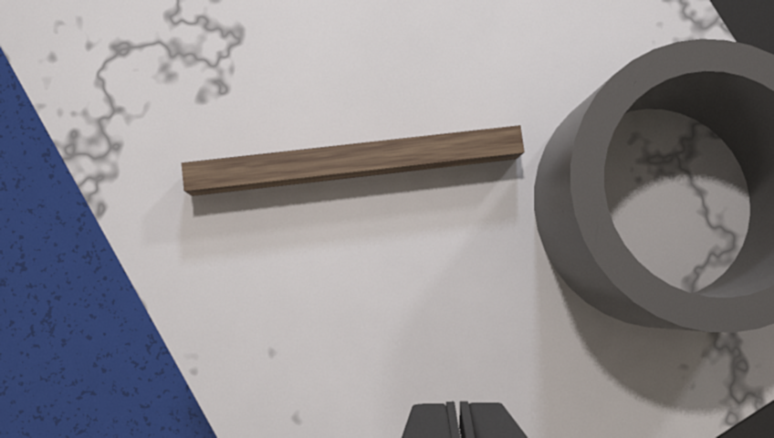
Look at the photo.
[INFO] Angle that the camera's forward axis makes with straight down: 7°
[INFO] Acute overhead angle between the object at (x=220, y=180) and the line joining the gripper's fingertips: 6°
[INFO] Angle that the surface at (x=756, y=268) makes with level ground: 90°
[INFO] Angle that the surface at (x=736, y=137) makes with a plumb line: 0°
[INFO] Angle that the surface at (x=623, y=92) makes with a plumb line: 90°
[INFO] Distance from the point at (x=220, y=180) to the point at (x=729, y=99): 188 millimeters
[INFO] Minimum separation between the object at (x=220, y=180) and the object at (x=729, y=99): 9 millimeters
